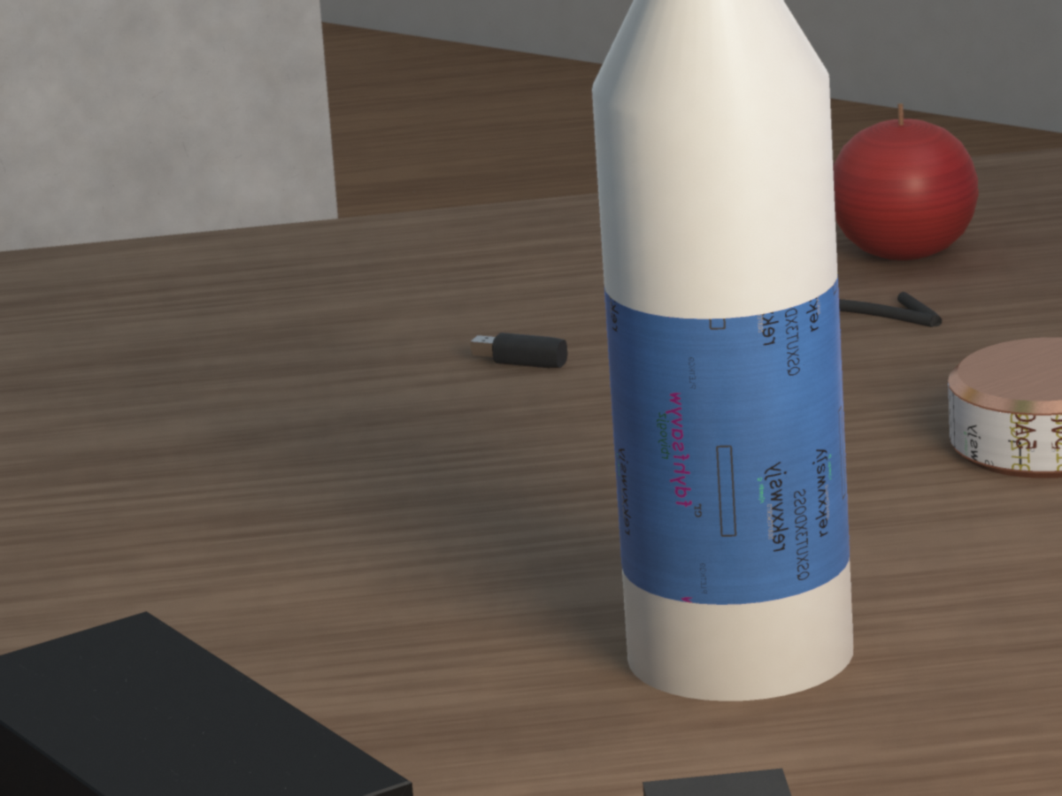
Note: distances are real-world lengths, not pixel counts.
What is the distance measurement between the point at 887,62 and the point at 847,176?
9.756 ft

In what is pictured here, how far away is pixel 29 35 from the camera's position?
3.315 meters

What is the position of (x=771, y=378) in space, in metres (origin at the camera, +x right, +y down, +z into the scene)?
(0.089, -0.007, 1.677)

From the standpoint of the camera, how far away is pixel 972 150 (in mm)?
4955

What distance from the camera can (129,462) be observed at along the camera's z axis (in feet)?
6.547

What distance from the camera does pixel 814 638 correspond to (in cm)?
172.2

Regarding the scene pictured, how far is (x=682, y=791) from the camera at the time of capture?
1.540 metres

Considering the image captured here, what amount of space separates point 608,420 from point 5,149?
1.416m

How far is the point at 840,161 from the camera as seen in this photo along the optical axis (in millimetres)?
2165

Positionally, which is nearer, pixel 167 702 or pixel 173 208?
pixel 167 702

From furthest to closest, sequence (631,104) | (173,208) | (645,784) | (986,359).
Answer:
1. (173,208)
2. (986,359)
3. (631,104)
4. (645,784)

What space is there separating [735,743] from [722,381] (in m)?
0.135

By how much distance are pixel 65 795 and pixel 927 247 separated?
0.696 m

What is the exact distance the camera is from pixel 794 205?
65.35 inches

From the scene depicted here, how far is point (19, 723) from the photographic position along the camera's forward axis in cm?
162.9

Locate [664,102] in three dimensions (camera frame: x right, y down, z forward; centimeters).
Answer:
(4.8, -10.8, 164.3)
